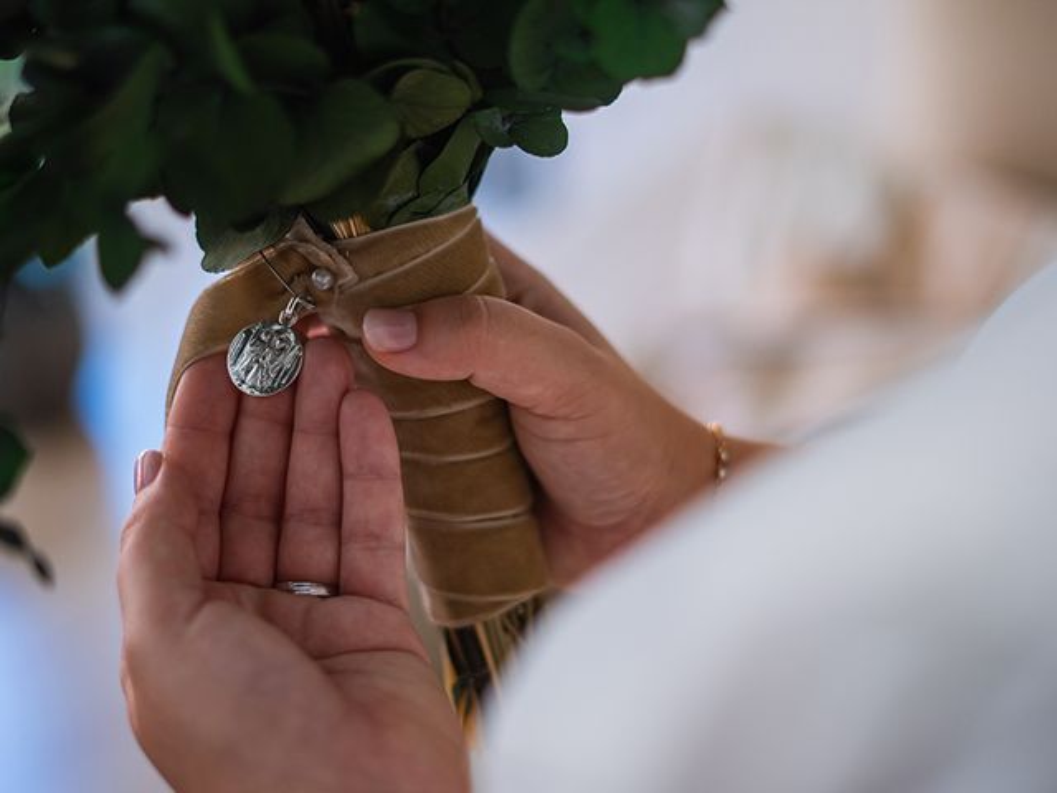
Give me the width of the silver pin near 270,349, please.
0.7 in
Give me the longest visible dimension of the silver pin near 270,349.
1.1 in
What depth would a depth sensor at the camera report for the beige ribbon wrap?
19.7 in
